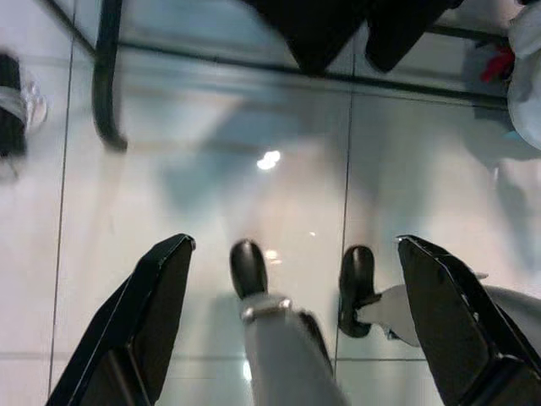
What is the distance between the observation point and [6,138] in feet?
1.752

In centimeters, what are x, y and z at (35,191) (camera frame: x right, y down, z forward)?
(-40.8, -1.8, 58.3)

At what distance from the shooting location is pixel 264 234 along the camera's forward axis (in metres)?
0.644

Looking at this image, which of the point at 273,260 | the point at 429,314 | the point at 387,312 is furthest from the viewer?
the point at 273,260

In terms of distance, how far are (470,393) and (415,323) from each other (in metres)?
0.030

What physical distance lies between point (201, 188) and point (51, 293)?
0.318 m

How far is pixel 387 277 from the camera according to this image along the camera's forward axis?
683 mm

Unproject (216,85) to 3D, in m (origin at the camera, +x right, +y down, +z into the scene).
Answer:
(-0.102, -0.209, 0.612)

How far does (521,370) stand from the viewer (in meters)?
0.066

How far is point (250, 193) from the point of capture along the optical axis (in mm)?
636

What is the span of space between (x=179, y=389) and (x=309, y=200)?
0.426 meters

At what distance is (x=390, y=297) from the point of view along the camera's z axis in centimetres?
48.8

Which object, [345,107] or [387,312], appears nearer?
[387,312]

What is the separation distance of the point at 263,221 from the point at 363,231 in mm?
198

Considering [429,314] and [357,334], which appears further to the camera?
[357,334]

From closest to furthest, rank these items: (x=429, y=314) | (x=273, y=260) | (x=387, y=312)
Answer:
(x=429, y=314) < (x=387, y=312) < (x=273, y=260)

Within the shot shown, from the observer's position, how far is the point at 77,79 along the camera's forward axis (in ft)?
1.895

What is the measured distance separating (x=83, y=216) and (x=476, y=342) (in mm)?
646

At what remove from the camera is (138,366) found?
0.228 feet

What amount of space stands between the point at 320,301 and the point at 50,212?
51.2 cm

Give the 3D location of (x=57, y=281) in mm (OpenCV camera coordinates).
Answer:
(-380, 138, 598)

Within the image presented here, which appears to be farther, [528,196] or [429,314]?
[528,196]

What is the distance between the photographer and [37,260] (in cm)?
59.1
